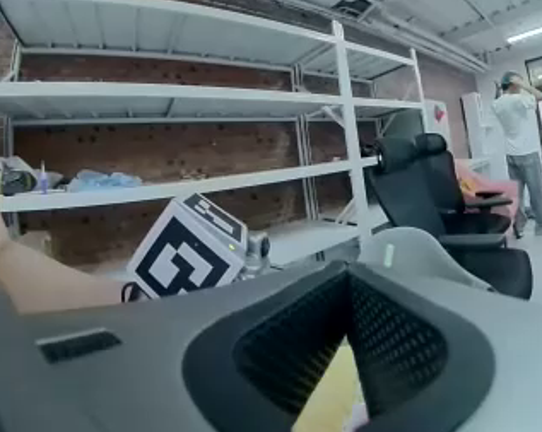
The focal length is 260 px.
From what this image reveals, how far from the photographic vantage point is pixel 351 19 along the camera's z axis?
1884mm

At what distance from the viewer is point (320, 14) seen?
5.727 ft

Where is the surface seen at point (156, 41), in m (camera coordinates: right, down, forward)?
(-0.719, -0.912, 1.262)

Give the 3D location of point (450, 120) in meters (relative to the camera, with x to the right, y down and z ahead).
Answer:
(2.679, -1.323, 3.059)

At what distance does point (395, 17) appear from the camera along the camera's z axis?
1.840 meters

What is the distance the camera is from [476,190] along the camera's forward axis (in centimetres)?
167.6

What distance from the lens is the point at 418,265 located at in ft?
2.593

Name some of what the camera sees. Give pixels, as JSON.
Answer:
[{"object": "wooden table", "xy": [322, 431]}]

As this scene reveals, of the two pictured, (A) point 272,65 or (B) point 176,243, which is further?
(A) point 272,65

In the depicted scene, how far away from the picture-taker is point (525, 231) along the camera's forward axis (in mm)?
1804

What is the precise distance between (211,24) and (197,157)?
2.681 ft

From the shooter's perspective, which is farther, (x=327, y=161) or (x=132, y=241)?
(x=327, y=161)

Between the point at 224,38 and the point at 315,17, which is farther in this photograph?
the point at 315,17

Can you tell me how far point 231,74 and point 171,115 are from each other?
542 mm

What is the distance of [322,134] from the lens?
2.033 meters

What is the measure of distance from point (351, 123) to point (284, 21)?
1192mm

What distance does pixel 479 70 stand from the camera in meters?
3.129

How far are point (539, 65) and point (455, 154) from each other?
8.029ft
